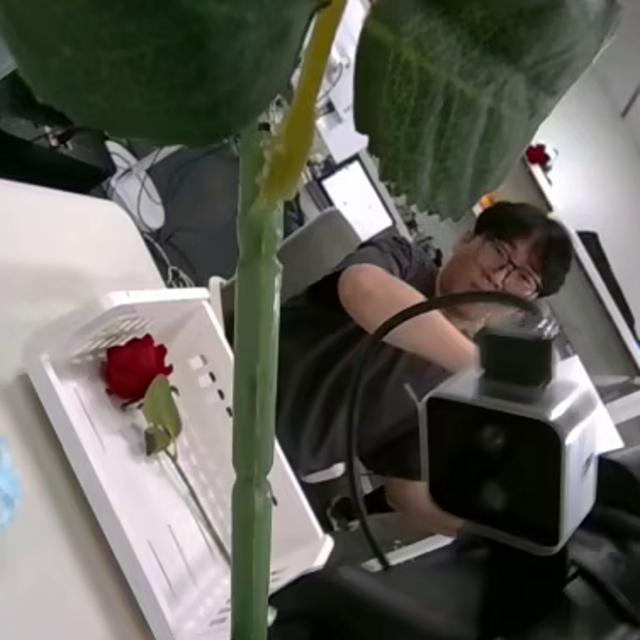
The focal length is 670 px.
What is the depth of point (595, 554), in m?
0.229
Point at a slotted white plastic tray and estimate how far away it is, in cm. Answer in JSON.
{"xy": [177, 578], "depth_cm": 70.5}
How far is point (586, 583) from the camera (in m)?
0.216
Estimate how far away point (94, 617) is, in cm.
58.4
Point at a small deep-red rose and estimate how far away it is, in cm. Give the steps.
Location: (133, 370)
Edge pixels: (105, 381), (166, 358)
Apparent size = sqrt((166 - 105)^2 + (381 - 358)^2) = 65 px
Real size ≈ 7.0 cm
Depth = focal length * real size / apparent size = 670 * 7.0 / 65 = 72.2 cm
